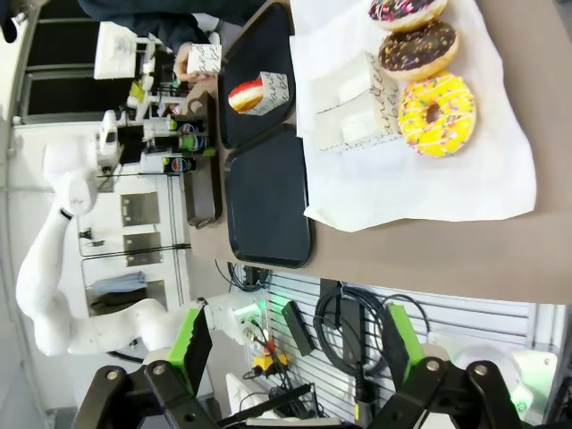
Measured from the camera, the spot at (541, 257) is 24.6 centimeters away.
From where the picture was taken, the spot at (116, 97) is about 313.5 centimeters away.
Of the spot at (68, 375) and the spot at (419, 254), the lower depth value goes to the spot at (419, 254).
Relative to the camera, the spot at (551, 310) sits at a depth of 27.8 centimeters.
Of the spot at (466, 321) and the spot at (248, 167), the shallower in depth is the spot at (466, 321).
The direct distance between the spot at (419, 254) and the spot at (466, 321) works out to 12.9 centimeters.
